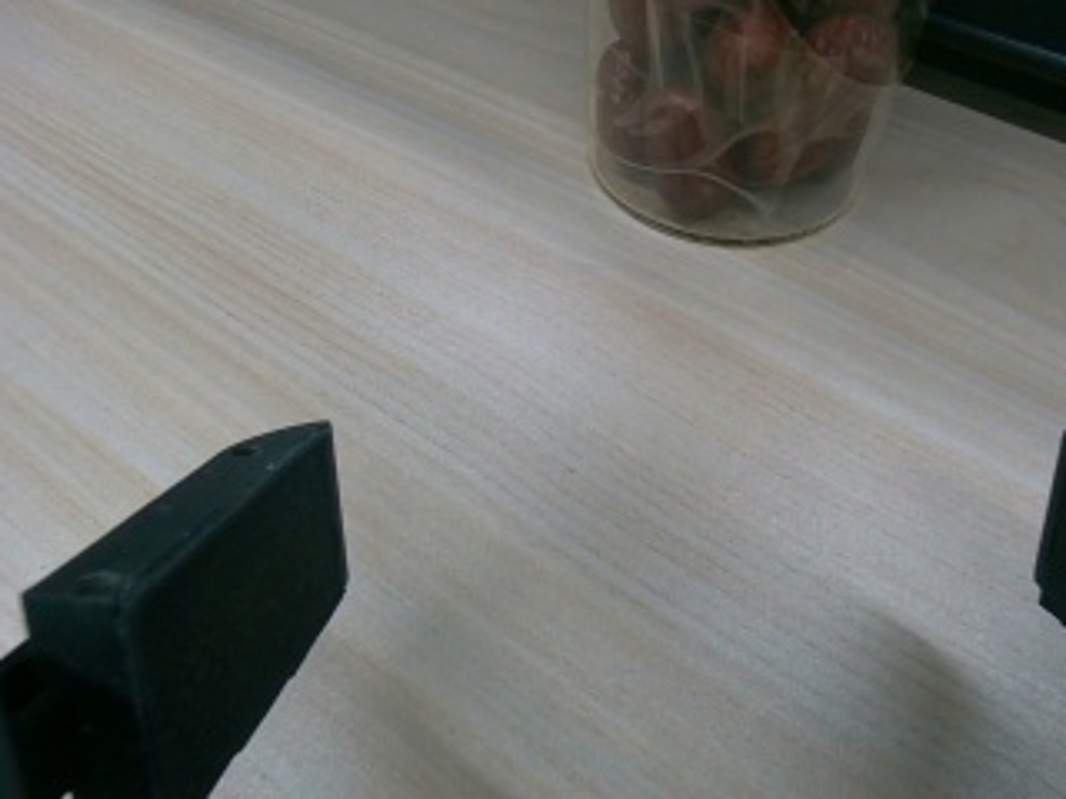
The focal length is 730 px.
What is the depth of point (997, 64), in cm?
17.8
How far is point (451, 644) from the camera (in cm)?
10.6
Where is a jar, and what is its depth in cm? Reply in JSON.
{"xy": [744, 84], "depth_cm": 12.7}
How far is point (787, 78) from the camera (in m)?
0.126
